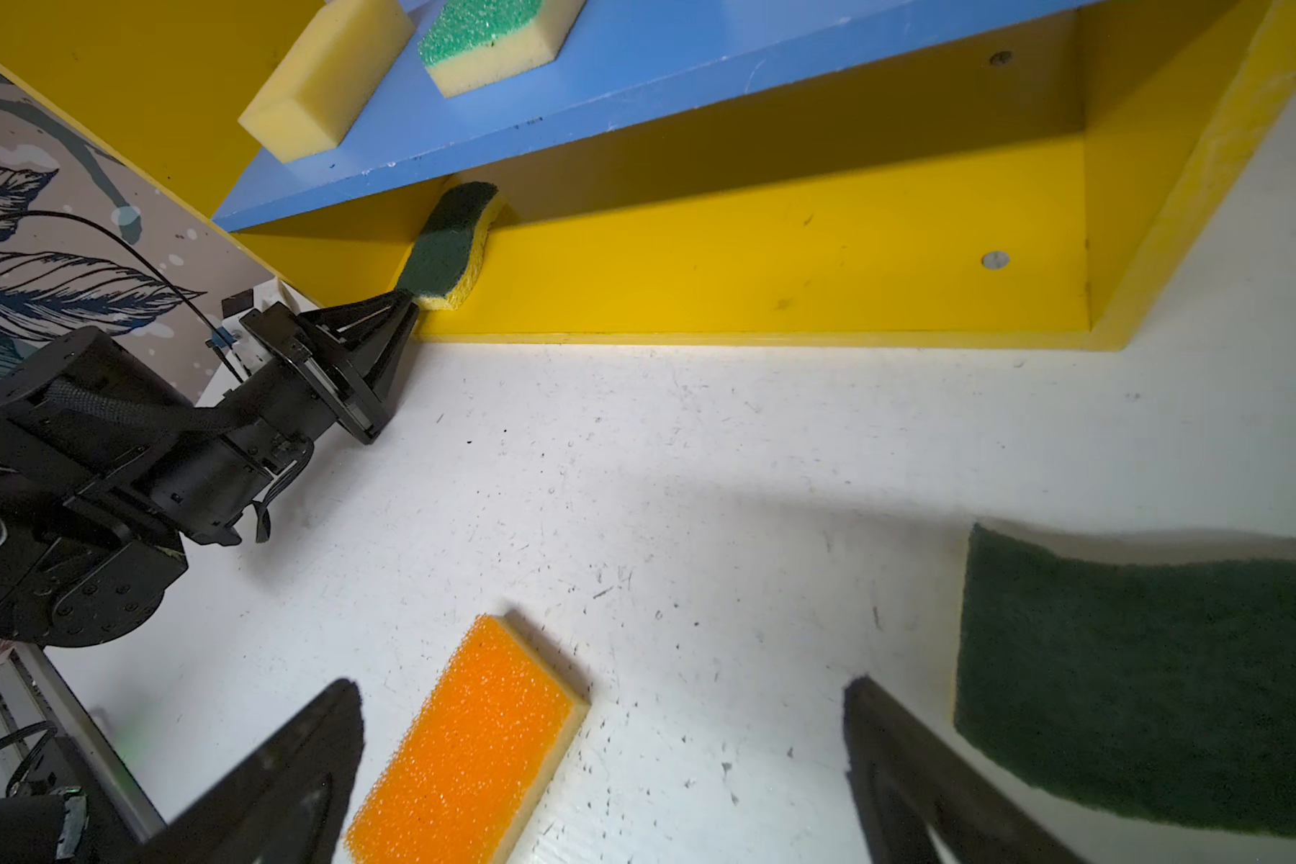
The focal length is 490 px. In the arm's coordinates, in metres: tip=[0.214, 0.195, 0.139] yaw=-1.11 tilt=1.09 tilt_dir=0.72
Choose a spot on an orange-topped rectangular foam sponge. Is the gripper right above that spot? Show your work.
Orange-topped rectangular foam sponge: at (458, 790)
Where the gripper would land: (742, 724)
Gap right in the image ≈ -0.123 m
Gap up in the image ≈ -0.021 m
Image right, in the arm's axes = (cos(yaw), sin(yaw)) = (cos(-1.11), sin(-1.11)) = (0.445, -0.896)
Image up, in the arm's axes = (-sin(yaw), cos(yaw)) = (0.896, 0.445)
Move = gap right × image right + gap up × image up = -0.123 × (0.445, -0.896) + (-0.021) × (0.896, 0.445) = (-0.074, 0.101) m
Goal = tip + move = (0.214, 0.195) + (-0.074, 0.101) = (0.140, 0.296) m
Distance to move = √((-0.074)² + 0.101²) = 0.125 m
Lined up (within 0.02 m)? 0.125 ≥ 0.02, so no
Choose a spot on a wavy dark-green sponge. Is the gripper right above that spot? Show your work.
Wavy dark-green sponge: at (1125, 679)
Where the gripper would land: (742, 724)
Gap right in the image ≈ 0.115 m
Gap up in the image ≈ 0.007 m
Image right, in the arm's axes = (cos(yaw), sin(yaw)) = (cos(-1.11), sin(-1.11)) = (0.445, -0.896)
Image up, in the arm's axes = (-sin(yaw), cos(yaw)) = (0.896, 0.445)
Move = gap right × image right + gap up × image up = 0.115 × (0.445, -0.896) + 0.007 × (0.896, 0.445) = (0.057, -0.100) m
Goal = tip + move = (0.214, 0.195) + (0.057, -0.100) = (0.271, 0.095) m
Distance to move = √(0.057² + (-0.100)²) = 0.115 m
Lined up (within 0.02 m)? 0.115 ≥ 0.02, so no
